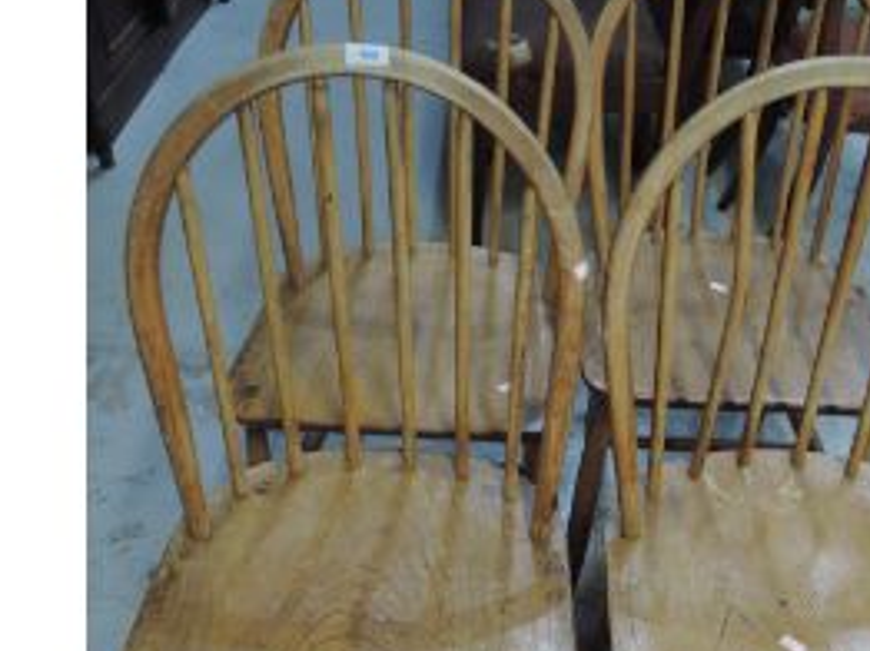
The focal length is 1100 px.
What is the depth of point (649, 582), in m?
1.007
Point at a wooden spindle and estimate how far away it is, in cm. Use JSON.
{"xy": [526, 280], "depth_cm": 96.2}
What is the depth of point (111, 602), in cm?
141.7
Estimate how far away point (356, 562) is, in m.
1.000
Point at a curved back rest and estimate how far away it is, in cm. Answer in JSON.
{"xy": [240, 131], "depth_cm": 94.8}
